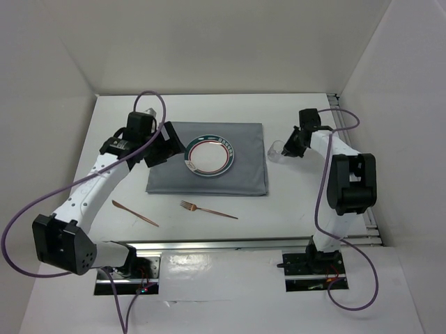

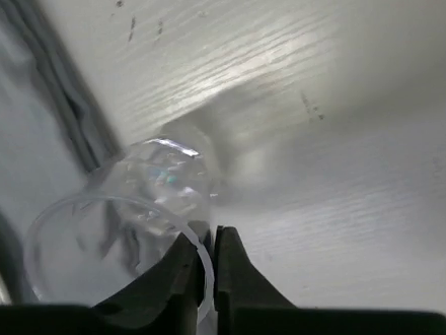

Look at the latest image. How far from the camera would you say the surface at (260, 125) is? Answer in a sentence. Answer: The distance from the camera to the surface at (260, 125) is 175 mm.
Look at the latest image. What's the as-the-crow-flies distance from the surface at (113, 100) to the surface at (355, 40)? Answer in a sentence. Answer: In the real scene, the surface at (113, 100) and the surface at (355, 40) are separated by 115 mm, point to point.
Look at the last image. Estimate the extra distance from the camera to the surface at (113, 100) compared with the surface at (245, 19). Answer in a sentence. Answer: How much farther the surface at (113, 100) is than the surface at (245, 19) from the camera: 39 mm.
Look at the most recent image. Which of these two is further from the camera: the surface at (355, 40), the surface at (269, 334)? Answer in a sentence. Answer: Depth comparison of the surface at (355, 40) and the surface at (269, 334): the farther is the surface at (355, 40).
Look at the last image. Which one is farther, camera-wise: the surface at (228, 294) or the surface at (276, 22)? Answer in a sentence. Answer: Comparing the surface at (228, 294) with the surface at (276, 22), the object at greater depth is the surface at (276, 22).
